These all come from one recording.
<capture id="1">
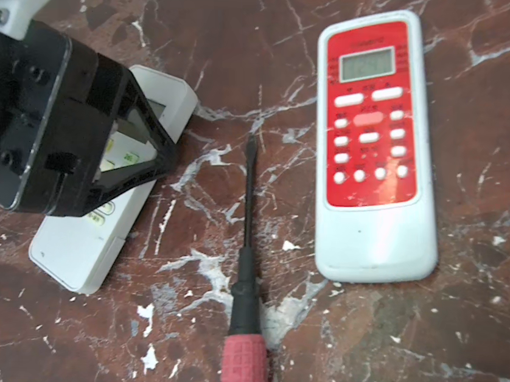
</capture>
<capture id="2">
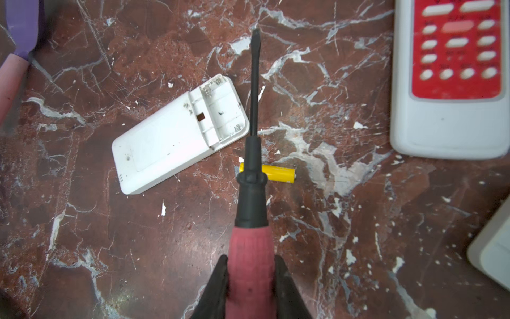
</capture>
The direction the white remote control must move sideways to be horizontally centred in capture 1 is left.
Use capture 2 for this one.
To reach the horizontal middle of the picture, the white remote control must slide right.
